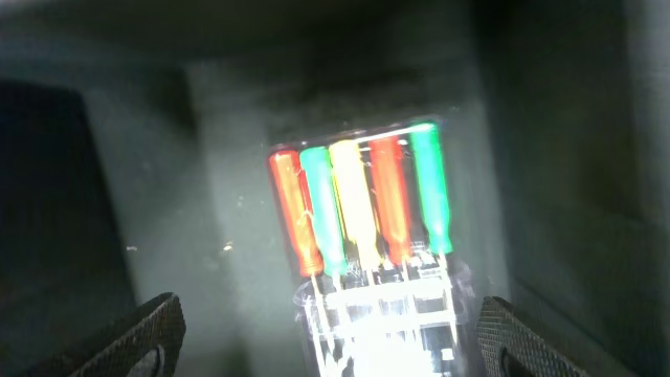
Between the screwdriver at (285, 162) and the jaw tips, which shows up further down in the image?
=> the jaw tips
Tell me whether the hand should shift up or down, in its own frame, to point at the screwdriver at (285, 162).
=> up
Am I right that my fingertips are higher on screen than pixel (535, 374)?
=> yes
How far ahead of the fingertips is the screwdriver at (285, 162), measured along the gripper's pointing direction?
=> 5.8 cm
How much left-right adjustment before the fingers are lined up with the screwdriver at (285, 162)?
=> 1.9 cm left
